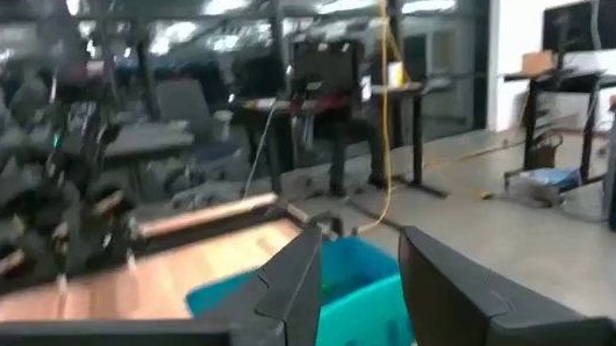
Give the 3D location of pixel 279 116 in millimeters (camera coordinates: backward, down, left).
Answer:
(-2805, -413, 203)

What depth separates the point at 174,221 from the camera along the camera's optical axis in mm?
880

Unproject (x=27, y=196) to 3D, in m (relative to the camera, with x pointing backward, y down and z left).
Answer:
(-0.501, 0.031, 0.359)

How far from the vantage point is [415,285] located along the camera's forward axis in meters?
0.09

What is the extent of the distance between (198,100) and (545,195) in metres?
3.17

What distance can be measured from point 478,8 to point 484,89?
105.6 cm

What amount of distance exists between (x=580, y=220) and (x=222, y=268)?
2820 millimetres

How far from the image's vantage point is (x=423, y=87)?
3.04 metres

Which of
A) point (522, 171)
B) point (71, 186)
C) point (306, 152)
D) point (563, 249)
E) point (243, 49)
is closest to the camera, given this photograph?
point (71, 186)

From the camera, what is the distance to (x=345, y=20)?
412.8cm

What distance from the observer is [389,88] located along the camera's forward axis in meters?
2.98

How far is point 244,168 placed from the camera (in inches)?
157.43

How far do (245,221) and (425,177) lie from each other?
10.774ft

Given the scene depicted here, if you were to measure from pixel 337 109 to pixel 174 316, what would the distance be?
2463mm

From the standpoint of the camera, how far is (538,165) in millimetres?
3495

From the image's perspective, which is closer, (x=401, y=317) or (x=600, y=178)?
(x=401, y=317)

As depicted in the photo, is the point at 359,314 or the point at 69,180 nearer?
the point at 359,314

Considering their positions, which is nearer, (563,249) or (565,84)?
(563,249)

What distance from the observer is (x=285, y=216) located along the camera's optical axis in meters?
0.85

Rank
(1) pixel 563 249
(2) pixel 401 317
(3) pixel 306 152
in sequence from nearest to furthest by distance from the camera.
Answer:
(2) pixel 401 317 < (1) pixel 563 249 < (3) pixel 306 152

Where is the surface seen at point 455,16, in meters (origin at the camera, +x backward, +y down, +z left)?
(-4.668, -1.972, -1.859)

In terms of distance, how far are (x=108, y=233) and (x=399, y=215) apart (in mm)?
2528

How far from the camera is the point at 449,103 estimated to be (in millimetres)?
4993
